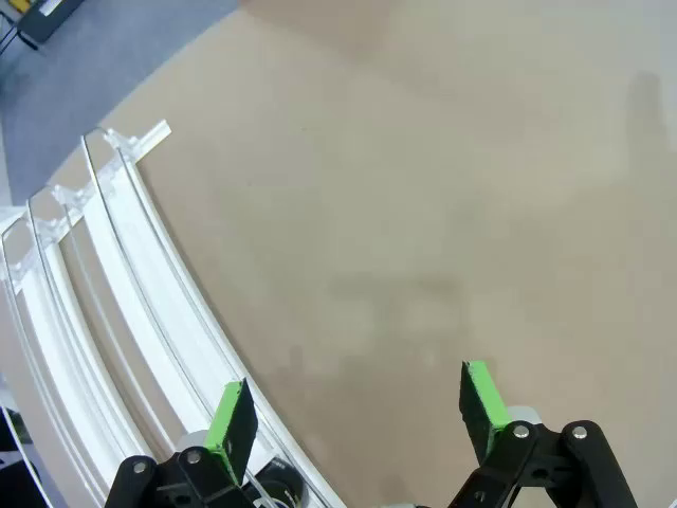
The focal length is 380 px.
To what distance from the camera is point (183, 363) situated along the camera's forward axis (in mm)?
253

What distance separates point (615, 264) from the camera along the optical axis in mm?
226

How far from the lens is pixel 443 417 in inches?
9.09

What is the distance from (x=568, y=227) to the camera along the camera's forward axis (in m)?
0.233

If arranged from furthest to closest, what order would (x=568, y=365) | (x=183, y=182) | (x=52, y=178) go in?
(x=52, y=178)
(x=183, y=182)
(x=568, y=365)

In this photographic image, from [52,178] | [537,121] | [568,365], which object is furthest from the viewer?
[52,178]

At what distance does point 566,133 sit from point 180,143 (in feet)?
0.996

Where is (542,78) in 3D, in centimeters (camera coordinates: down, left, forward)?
(-15.4, -15.5, 24.8)

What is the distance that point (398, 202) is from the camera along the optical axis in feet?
0.824

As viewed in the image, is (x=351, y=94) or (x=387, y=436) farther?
(x=351, y=94)

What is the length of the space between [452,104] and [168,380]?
291mm

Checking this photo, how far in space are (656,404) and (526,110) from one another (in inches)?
9.63

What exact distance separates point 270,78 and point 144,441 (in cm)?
30.7

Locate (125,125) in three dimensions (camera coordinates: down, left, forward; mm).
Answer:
(-137, 204, 294)

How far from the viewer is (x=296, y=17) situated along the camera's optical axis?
0.283m

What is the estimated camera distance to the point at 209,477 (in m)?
0.084

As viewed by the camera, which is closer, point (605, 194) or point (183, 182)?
point (605, 194)

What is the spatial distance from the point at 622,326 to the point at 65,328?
1.472 ft

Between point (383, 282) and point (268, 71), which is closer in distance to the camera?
point (383, 282)

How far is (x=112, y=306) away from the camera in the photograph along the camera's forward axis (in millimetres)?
270

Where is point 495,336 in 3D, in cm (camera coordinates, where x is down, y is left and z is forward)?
(4.0, -9.7, 23.3)

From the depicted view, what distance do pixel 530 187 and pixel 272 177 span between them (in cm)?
18.3

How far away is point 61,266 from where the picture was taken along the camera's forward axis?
0.282 metres
